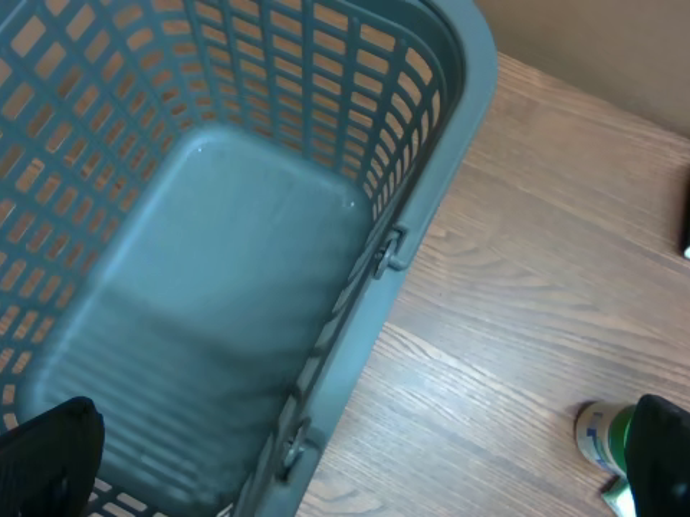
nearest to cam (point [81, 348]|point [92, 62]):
point [92, 62]
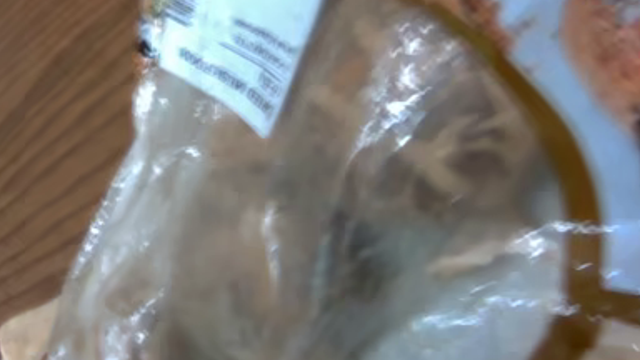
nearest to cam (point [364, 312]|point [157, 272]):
point [364, 312]
